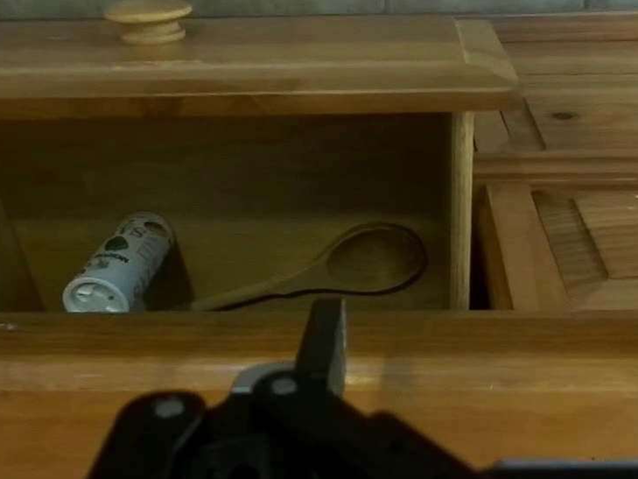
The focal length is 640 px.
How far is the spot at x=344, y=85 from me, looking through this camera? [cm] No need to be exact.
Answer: Roughly 30 cm.
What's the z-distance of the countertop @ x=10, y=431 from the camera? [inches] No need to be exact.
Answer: Its depth is about 10 in.
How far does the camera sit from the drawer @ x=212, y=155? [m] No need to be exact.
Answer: 0.46 m or so.
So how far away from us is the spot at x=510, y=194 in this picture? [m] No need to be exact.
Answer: Depth: 0.46 m.
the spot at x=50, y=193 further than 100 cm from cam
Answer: no
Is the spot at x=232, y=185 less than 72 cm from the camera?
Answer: yes
